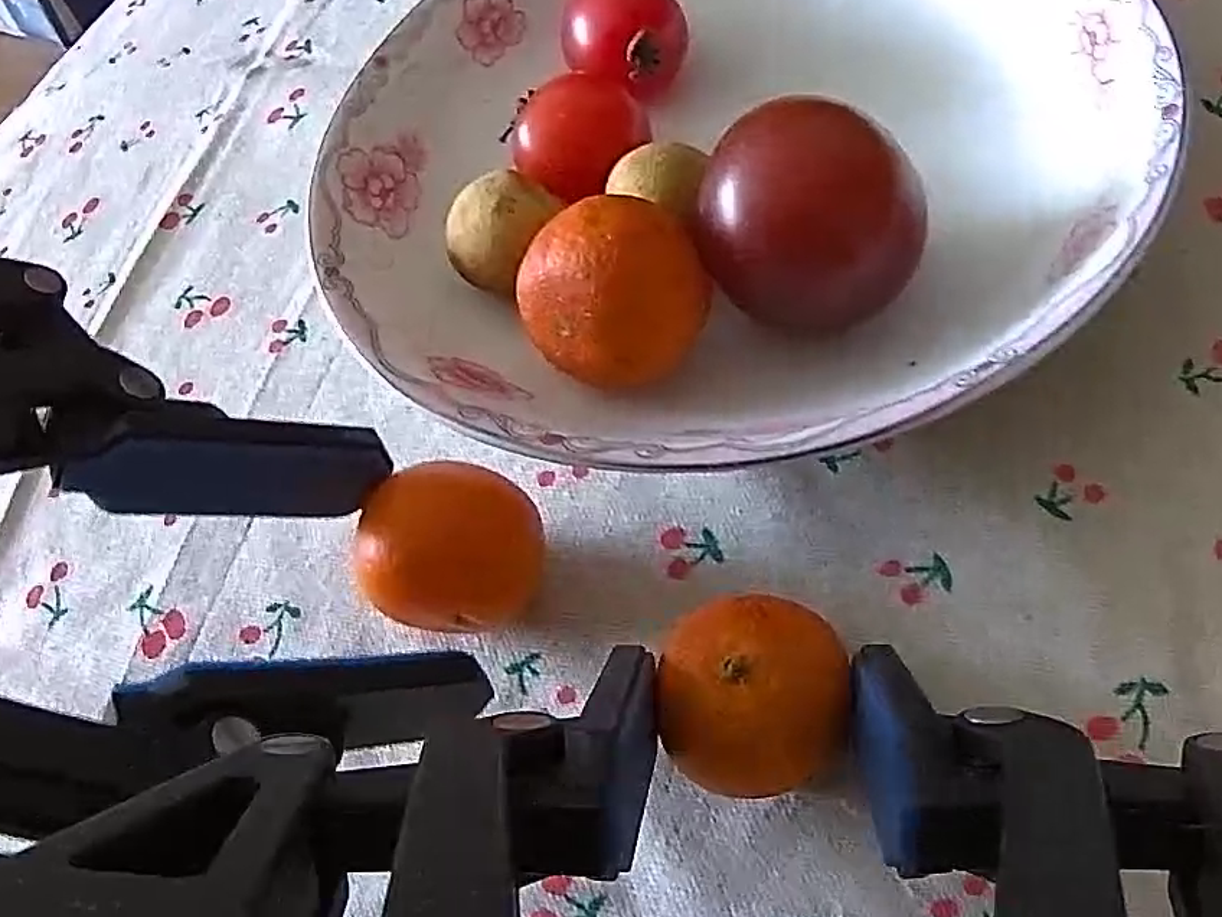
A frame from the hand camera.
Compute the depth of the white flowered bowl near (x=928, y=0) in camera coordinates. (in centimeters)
24.4cm
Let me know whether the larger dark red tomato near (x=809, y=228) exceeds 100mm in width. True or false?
false
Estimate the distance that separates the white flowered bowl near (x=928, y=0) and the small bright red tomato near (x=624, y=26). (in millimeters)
74mm
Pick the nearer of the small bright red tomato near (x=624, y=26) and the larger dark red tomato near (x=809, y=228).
the larger dark red tomato
